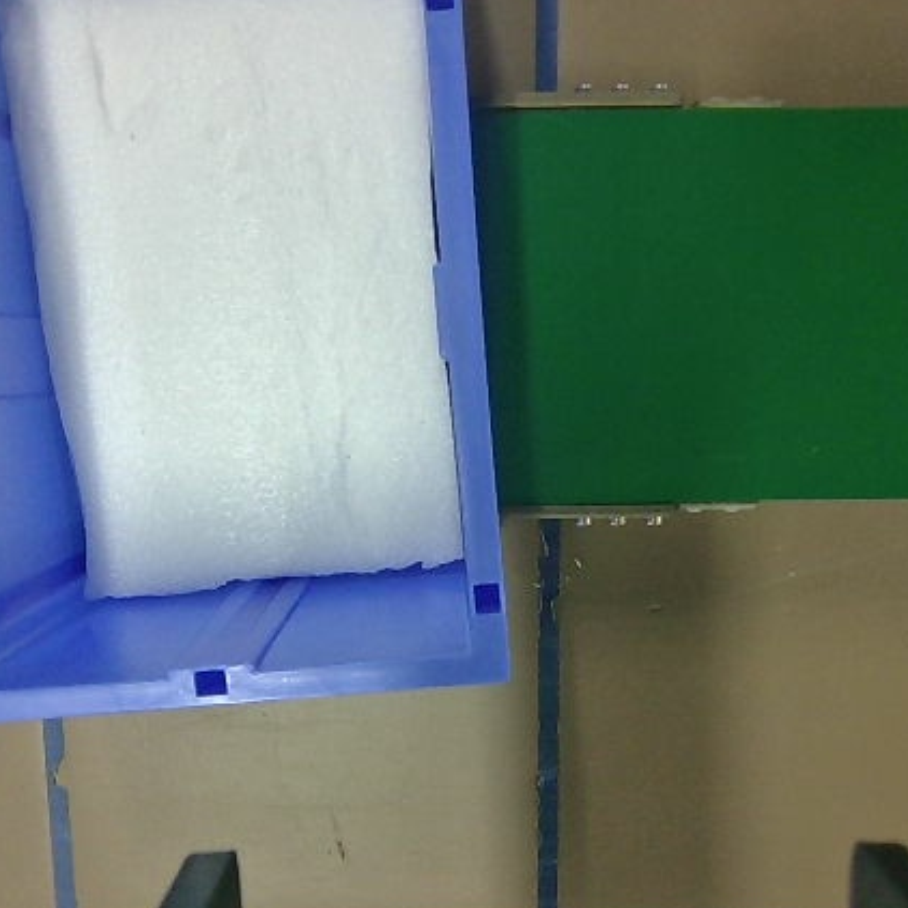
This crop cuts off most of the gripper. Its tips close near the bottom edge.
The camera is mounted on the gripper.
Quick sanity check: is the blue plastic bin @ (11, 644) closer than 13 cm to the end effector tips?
no
